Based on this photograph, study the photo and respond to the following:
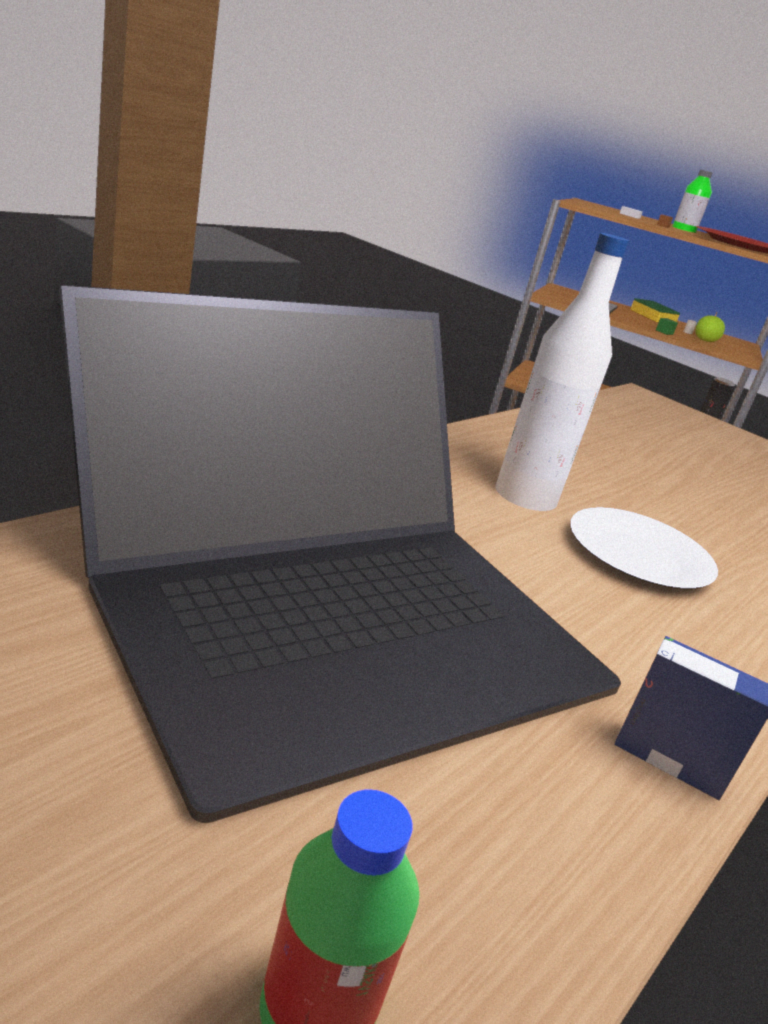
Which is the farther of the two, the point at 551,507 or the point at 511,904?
the point at 551,507

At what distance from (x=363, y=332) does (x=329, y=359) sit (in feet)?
0.154

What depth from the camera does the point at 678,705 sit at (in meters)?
0.538

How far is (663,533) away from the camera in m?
0.897

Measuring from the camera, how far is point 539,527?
0.867 m

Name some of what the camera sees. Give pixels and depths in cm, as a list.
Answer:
- plate [644,547]: 87.1 cm

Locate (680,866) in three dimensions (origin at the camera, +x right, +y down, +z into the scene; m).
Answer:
(0.184, 0.220, 0.487)

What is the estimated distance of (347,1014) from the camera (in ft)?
1.062

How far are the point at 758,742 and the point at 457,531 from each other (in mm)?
336

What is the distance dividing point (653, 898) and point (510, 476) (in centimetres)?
51.6

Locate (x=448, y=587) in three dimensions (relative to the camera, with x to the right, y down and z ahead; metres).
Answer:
(0.057, 0.066, 0.690)

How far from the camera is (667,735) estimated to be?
1.803ft

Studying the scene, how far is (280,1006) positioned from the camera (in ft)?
1.096

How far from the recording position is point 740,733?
523 millimetres

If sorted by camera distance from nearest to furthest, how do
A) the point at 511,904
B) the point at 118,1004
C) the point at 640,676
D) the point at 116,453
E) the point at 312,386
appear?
1. the point at 118,1004
2. the point at 511,904
3. the point at 116,453
4. the point at 640,676
5. the point at 312,386

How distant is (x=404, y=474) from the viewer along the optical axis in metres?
0.756

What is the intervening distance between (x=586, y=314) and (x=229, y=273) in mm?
2604

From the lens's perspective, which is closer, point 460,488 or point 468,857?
point 468,857
